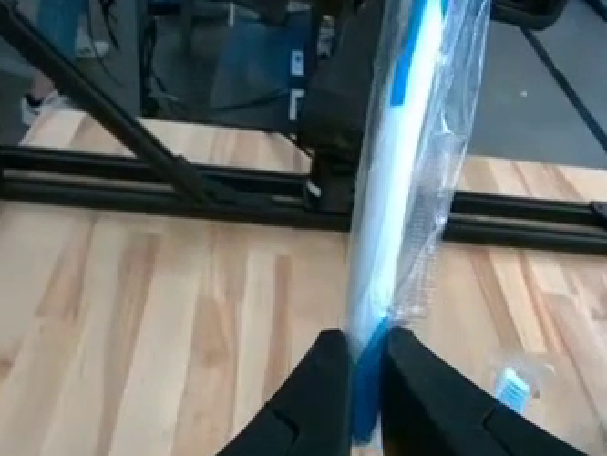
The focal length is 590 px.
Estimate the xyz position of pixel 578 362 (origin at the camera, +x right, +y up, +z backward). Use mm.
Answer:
(259, -126, -543)

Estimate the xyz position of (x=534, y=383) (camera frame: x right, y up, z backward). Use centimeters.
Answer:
(20.7, -13.9, -51.7)

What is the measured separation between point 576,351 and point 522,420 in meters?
0.545

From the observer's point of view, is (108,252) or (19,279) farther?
(108,252)

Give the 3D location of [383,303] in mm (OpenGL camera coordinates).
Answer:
(14, -13, -101)

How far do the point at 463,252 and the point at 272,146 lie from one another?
10.58 inches

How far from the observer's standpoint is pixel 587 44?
3723 millimetres

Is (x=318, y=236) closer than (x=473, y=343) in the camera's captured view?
No

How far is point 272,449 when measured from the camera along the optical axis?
0.208ft

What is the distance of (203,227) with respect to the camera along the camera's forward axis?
623mm

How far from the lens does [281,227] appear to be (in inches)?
25.17

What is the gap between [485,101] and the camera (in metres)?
2.904

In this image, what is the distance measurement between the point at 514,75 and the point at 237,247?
9.738ft

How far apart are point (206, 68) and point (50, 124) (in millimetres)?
1887

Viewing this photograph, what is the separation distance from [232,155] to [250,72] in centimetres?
183.9

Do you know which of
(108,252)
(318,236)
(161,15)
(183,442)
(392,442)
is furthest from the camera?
(161,15)

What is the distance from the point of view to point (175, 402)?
0.459 meters

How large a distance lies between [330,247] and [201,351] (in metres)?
0.191

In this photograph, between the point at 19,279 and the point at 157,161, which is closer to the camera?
the point at 19,279

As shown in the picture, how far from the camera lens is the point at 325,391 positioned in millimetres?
79

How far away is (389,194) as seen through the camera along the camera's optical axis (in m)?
0.102

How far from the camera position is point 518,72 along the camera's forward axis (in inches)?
127.71

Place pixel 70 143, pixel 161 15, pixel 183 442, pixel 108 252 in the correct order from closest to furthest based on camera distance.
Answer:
pixel 183 442 → pixel 108 252 → pixel 70 143 → pixel 161 15
